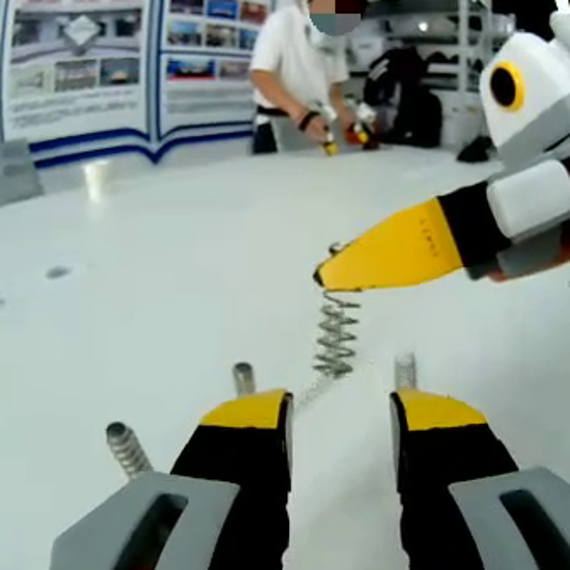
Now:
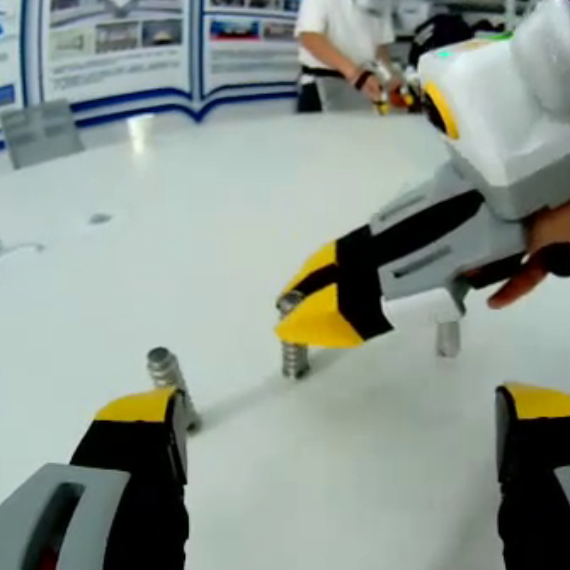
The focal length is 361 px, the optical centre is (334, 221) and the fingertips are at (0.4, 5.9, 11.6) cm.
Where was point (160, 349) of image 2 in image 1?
[118, 424]
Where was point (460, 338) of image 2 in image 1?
[417, 366]
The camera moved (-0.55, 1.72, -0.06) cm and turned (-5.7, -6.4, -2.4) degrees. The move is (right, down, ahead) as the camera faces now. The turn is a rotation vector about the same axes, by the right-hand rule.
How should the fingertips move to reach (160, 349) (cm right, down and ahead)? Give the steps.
Match in image 1: (118, 424)
Lens distortion: too large to triangulate
Depth by eye: about 14.8 cm
Right of the camera: about -8.2 cm
Down from the camera: about 6.0 cm
Offset = (right, down, depth) - fingertips = (-8.2, 6.0, 14.8) - (0.4, 5.9, 11.6) = (-8.6, 0.1, 3.2) cm
Between the fingers? no
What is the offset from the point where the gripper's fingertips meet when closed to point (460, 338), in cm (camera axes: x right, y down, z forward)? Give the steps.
Match in image 1: (417, 366)
Lens distortion: too large to triangulate
Depth by eye: about 24.3 cm
Right of the camera: about 9.2 cm
Down from the camera: about 8.6 cm
Offset = (right, down, depth) - fingertips = (9.2, 8.6, 24.3) - (0.4, 5.9, 11.6) = (8.8, 2.7, 12.7) cm
Between the fingers? no
